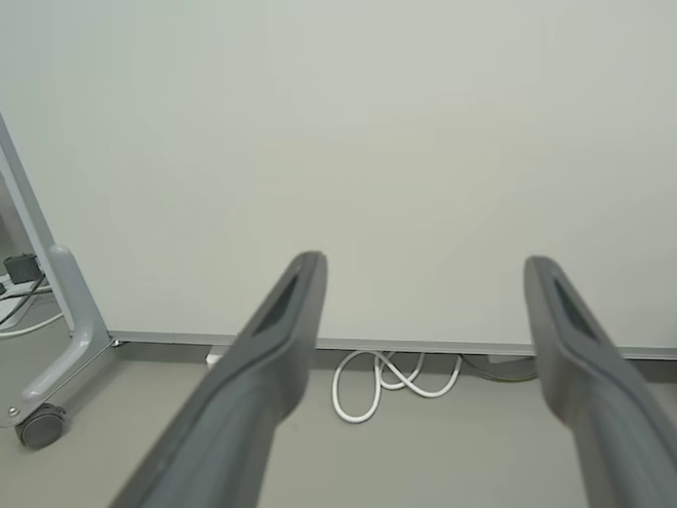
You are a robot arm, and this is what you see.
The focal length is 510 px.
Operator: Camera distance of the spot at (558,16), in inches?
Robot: 19.0 in
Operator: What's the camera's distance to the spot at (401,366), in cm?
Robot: 82.0 cm
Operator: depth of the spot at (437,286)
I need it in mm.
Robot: 689 mm
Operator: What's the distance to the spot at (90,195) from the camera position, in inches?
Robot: 31.7 in
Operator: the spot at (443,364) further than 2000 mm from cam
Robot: no
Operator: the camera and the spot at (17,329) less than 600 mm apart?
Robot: no
